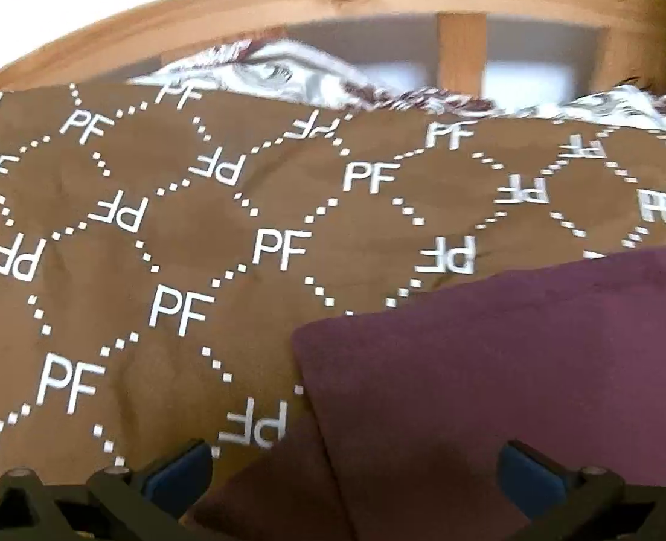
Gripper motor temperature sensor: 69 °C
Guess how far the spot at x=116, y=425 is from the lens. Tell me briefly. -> The spot at x=116, y=425 sits 19.1 cm from the camera.
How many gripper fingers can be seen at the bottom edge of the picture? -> Two gripper fingers can be seen.
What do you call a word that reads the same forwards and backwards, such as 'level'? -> A word like that is called a palindrome.
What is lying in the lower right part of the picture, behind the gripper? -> A dark maroon cloth
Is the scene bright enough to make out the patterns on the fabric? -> Yes, the scene is lit well enough for the patterns to be seen clearly.
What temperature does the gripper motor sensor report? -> The gripper motor sensor reports 69 °C.
